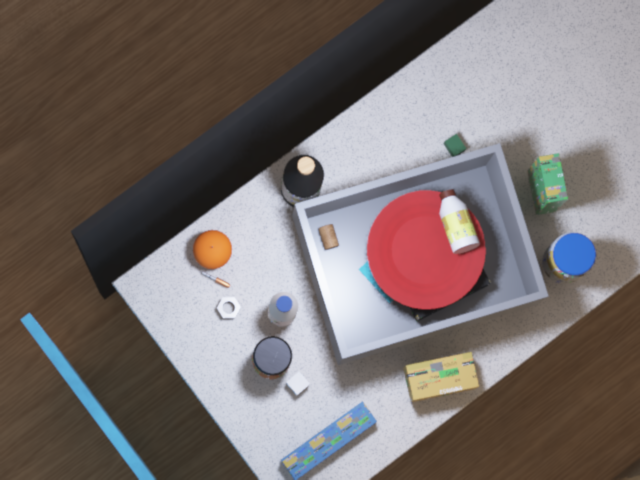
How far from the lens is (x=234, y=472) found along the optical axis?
5559mm

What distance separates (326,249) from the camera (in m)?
4.698

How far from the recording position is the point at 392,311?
470.7 cm

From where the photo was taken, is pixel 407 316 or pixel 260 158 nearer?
pixel 407 316

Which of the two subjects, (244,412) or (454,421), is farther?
(454,421)

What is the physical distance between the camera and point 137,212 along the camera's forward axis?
470.4 cm

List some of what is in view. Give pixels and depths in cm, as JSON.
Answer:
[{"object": "box", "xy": [547, 184], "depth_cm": 457.3}, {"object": "bottle", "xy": [457, 223], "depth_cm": 456.9}]

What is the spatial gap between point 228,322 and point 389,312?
1.013 feet

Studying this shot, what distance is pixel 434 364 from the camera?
4629 millimetres

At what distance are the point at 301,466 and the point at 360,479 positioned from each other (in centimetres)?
12.1

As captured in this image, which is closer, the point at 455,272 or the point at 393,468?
the point at 455,272

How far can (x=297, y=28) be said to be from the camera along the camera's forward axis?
5.691 metres

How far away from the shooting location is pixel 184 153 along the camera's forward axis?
452.0 cm

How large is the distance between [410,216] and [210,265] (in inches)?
15.35

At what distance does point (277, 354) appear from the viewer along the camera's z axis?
180.34 inches

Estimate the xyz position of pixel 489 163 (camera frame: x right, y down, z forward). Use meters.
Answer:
(0.324, -0.146, 4.694)

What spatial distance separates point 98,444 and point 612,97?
1.514 meters

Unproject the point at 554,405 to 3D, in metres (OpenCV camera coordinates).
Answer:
(0.535, 0.378, 5.608)
